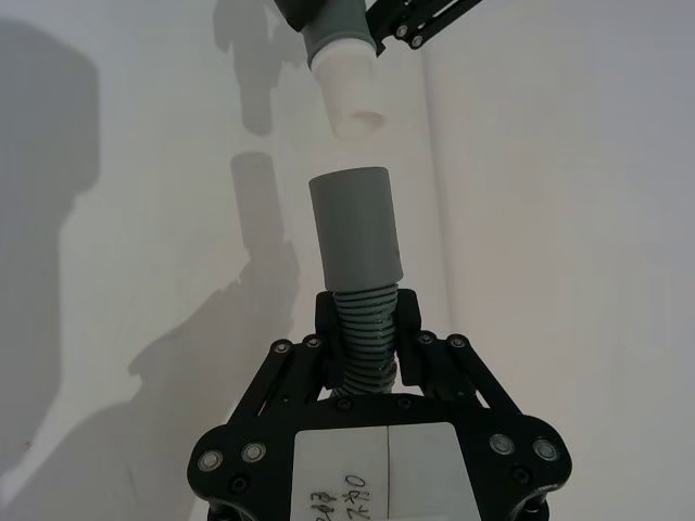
<question>What's the end-to-end length of the wider smooth grey sleeve at x=351, y=200?
[1] 3 cm
[2] 4 cm</question>
<answer>2</answer>
<question>how wide would u say the wider smooth grey sleeve at x=351, y=200 is
A rough figure will do.</question>
<answer>3 cm.</answer>
